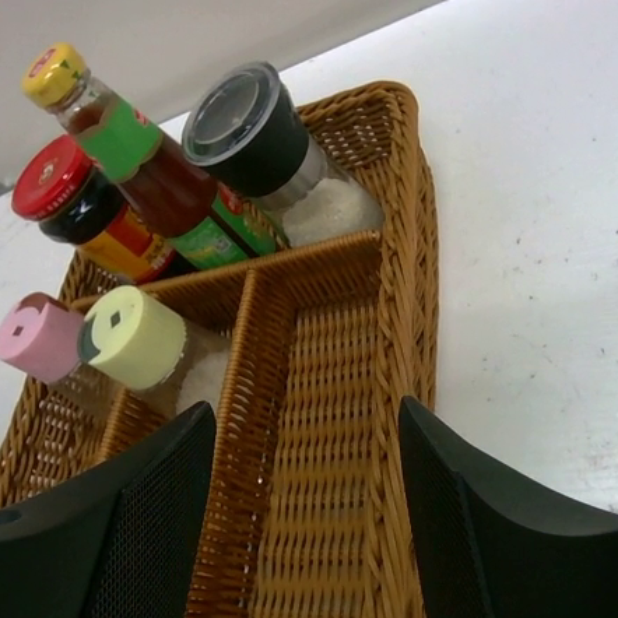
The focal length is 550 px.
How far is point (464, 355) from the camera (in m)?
0.307
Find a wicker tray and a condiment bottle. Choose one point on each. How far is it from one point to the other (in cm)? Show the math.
Wicker tray: pixel (304, 583), depth ≈ 28.4 cm
Condiment bottle: pixel (176, 199), depth ≈ 31.8 cm
Offset in the image plane ≈ 22.1 cm
Depth offset = 31.8 − 28.4 = 3.4 cm
Straight-line distance = √(offset in the image plane² + depth offset²) = √(22.1² + 3.4²) = 22.4 cm
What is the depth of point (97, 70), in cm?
61.2
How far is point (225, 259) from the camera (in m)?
0.355
